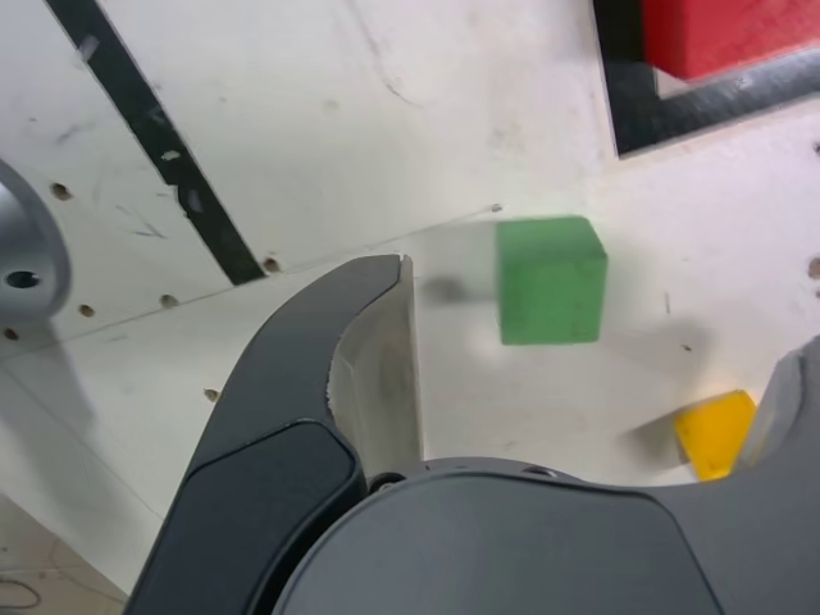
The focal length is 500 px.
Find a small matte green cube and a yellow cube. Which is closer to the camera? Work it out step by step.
Small matte green cube: pixel (554, 259), depth ≈ 18.9 cm
Yellow cube: pixel (713, 429), depth ≈ 26.0 cm
Depths: 18.9 < 26.0
Answer: small matte green cube
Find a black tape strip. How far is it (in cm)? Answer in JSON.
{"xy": [146, 121], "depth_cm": 21.3}
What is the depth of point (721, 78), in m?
0.184
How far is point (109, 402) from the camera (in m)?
0.315
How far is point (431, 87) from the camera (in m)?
0.195
